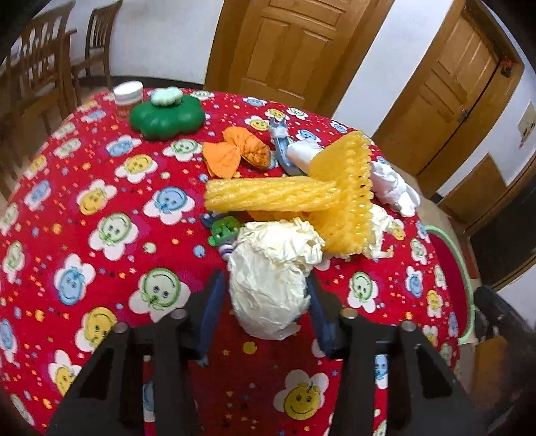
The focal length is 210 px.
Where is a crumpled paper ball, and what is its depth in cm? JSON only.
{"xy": [269, 284], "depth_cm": 9.2}
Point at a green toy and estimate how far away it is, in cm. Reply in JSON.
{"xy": [223, 229], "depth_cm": 13.6}
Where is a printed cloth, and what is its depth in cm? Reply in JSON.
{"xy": [110, 234], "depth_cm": 12.1}
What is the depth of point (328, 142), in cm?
28.8
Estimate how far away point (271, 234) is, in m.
0.101
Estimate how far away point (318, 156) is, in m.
0.148
